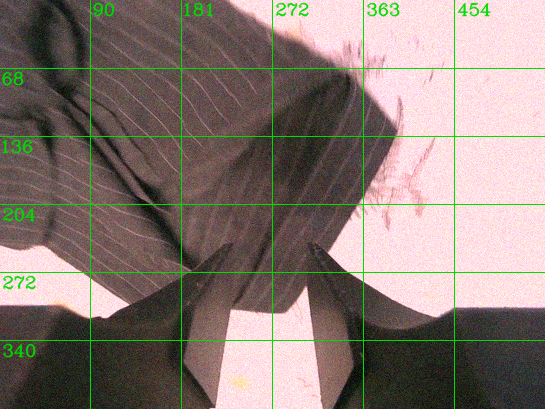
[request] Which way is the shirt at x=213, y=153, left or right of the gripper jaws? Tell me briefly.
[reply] Horizontally, the shirt at x=213, y=153 is offset from the gripper to the left.
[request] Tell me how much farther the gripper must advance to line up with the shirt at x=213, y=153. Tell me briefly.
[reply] The gripper's remaining advance to be level with the shirt at x=213, y=153 is 68 mm.
